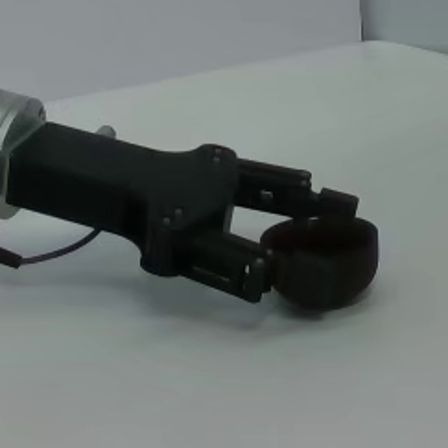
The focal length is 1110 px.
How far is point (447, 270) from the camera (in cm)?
50.7
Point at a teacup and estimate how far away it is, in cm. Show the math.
Location: (329, 266)
Edge pixels: (270, 270), (377, 258)
Size in pixels = √((377 − 270)² + (270 − 258)²) = 108 px
True size ≈ 4.5 cm
Distance = focal length × true size / size in pixels = 1110 × 4.5 / 108 = 46.2 cm
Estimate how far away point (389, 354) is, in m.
0.433
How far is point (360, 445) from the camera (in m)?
0.374
